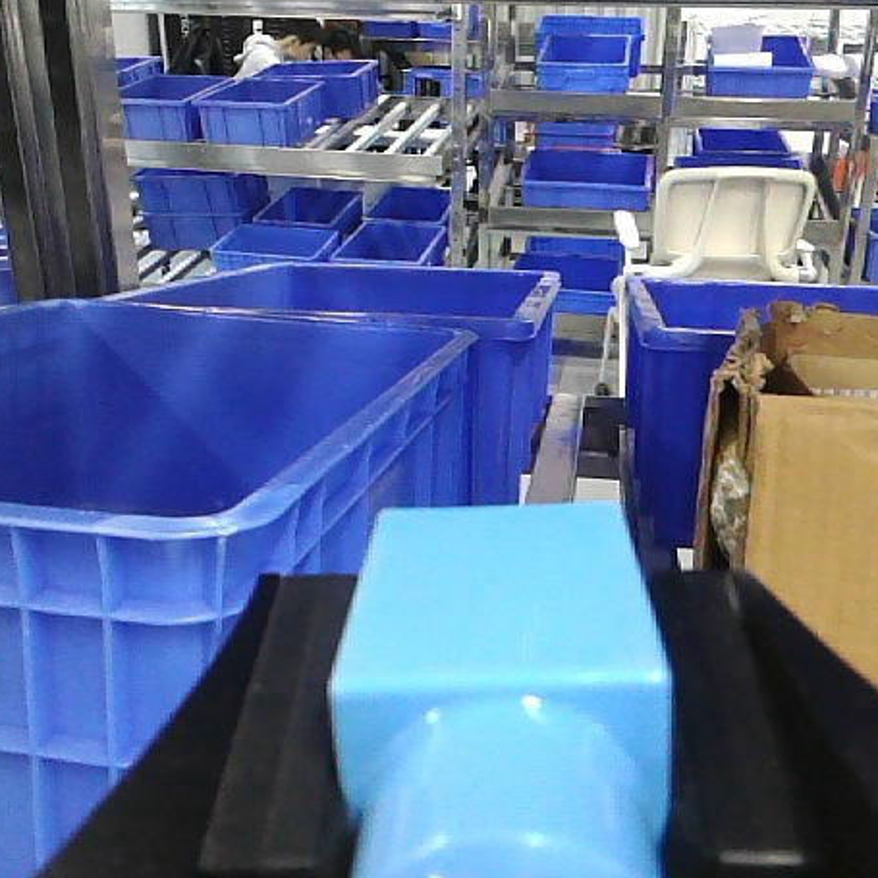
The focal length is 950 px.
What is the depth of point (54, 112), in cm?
86.5
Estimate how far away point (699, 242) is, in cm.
223.2
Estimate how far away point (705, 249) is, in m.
2.241
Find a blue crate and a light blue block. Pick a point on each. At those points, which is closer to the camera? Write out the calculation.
Blue crate: at (514, 375), depth ~ 71.8 cm
Light blue block: at (502, 685), depth ~ 8.3 cm
Comparison: 8.3 < 71.8
Closer to the camera: light blue block
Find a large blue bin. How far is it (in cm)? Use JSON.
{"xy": [103, 464], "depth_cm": 71.9}
